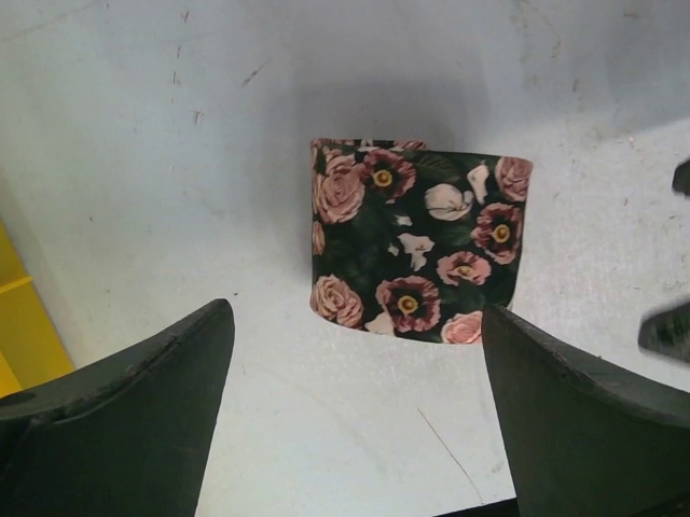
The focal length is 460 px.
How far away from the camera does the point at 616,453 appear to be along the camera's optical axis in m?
0.069

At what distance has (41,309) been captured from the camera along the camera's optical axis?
23.6cm

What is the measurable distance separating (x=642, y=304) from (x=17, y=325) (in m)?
0.306

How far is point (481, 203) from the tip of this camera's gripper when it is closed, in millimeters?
60

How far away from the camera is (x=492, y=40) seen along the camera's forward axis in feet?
0.679

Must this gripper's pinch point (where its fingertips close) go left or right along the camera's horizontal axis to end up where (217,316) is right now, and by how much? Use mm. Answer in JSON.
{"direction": "left", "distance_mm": 39}

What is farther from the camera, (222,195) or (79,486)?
(222,195)

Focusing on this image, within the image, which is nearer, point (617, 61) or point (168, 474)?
point (168, 474)

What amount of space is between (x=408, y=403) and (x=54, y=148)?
0.716 ft

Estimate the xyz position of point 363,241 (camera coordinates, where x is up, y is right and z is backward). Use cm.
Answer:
(0.6, 0.7, -17.5)

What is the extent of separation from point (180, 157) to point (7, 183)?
8.5 cm

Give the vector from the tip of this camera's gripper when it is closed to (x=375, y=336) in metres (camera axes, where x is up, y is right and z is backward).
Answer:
(-0.023, 0.013, -0.094)

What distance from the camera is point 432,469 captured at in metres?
0.263

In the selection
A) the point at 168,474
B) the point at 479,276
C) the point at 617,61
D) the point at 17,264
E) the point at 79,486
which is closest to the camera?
the point at 79,486

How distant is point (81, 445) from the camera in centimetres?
7.1

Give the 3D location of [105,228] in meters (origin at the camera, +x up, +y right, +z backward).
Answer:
(0.015, -0.118, -0.231)

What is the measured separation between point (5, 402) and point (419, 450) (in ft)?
0.740

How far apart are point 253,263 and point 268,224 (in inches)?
0.84

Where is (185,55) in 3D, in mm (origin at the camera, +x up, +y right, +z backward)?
(92, -72, -211)

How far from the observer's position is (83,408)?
0.236 feet

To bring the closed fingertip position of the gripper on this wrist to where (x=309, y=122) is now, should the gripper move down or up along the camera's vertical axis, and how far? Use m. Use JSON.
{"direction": "up", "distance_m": 0.082}

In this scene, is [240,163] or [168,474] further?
[240,163]

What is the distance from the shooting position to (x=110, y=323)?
24.3 cm

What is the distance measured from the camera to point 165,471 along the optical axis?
10.0cm

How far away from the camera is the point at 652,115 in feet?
0.702

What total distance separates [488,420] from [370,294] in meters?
0.130

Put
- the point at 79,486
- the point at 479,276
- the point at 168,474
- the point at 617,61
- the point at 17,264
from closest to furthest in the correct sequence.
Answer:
the point at 79,486 < the point at 168,474 < the point at 479,276 < the point at 617,61 < the point at 17,264
